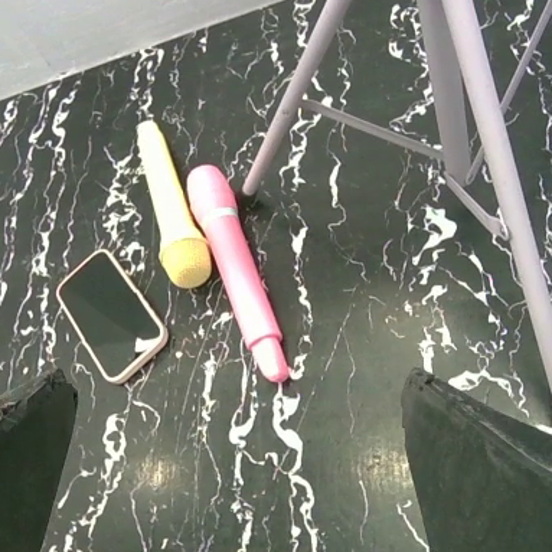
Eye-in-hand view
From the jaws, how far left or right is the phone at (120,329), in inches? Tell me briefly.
Maybe 4.7 inches left.

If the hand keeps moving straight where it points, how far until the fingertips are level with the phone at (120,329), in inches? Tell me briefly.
Close to 10.4 inches.

